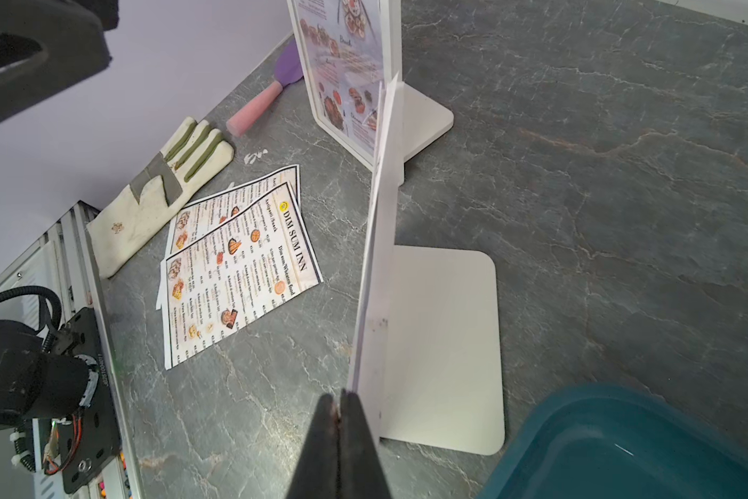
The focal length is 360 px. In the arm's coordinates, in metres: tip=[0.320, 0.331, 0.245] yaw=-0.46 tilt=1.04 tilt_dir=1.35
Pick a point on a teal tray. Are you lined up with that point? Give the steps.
Teal tray: pixel (610, 469)
Spot straight below the gripper: (444, 432)
Gap right in the picture ≈ 0.102 m
Gap up in the picture ≈ -0.020 m
Picture right, in the arm's axes = (cos(yaw), sin(yaw)) = (cos(-0.46), sin(-0.46)) = (0.896, -0.444)
Picture up, in the arm's axes = (-sin(yaw), cos(yaw)) = (0.444, 0.896)
Move = gap right × picture right + gap up × picture up = 0.102 × (0.896, -0.444) + (-0.020) × (0.444, 0.896) = (0.083, -0.063) m
Target = tip + move = (0.320, 0.331) + (0.083, -0.063) = (0.403, 0.268) m
Distance to move = √(0.083² + (-0.063)²) = 0.104 m
Lined up (within 0.02 m)? 0.104 ≥ 0.02, so no
